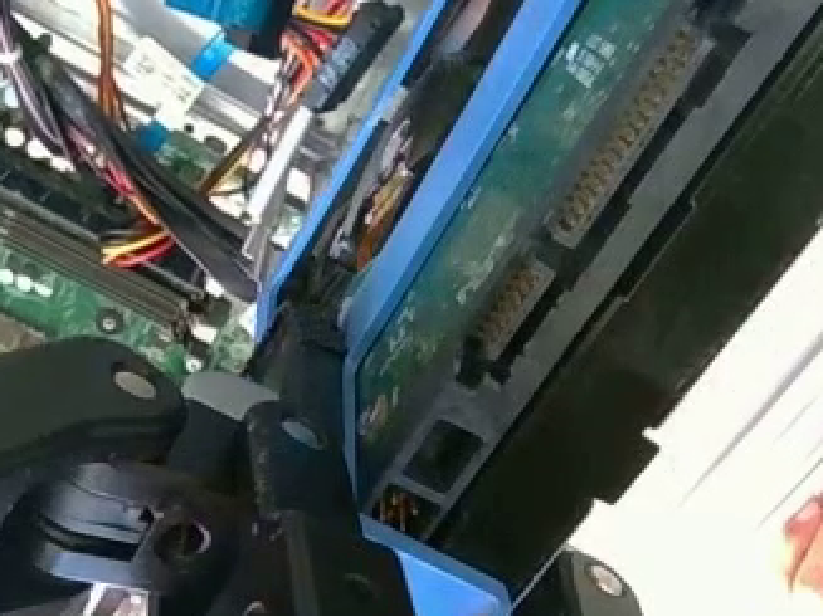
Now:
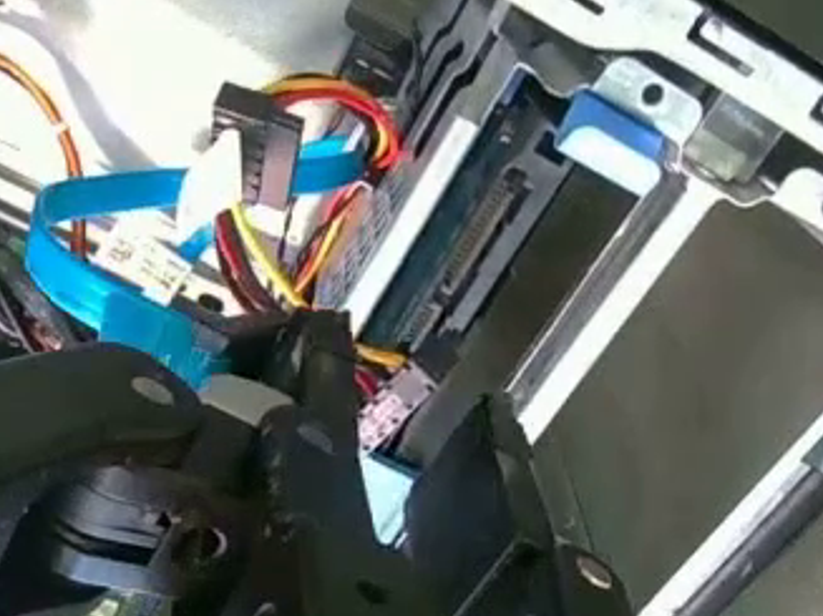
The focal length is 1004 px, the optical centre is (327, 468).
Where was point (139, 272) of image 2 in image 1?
[159, 87]
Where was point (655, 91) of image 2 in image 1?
out of view
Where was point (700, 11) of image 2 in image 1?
out of view
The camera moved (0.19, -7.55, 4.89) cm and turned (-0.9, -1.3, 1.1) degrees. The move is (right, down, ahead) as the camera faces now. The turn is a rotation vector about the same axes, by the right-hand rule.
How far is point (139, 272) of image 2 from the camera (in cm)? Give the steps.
Match in image 1: (159, 87)
Lens distortion: small
With the camera's turn undone = (159, 87) rotated by (0.9, 1.3, -1.1) degrees = (174, 73)
Shift in y = 73 - 272 = -199 px
Pixels from centre = 73 - 468 = -395 px
Depth = (focal length · move down - pixels from centre · move ahead) / shift = (1004 · (-7.55) - (-395) · 4.89) / (-199) = (-7580.2 - (-1931.55)) / (-199) = -5648.65 / (-199) = 28.4 cm
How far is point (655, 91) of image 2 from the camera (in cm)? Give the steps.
Match in image 1: out of view, so can't triangulate
Depth by eye ≈ 15.2 cm
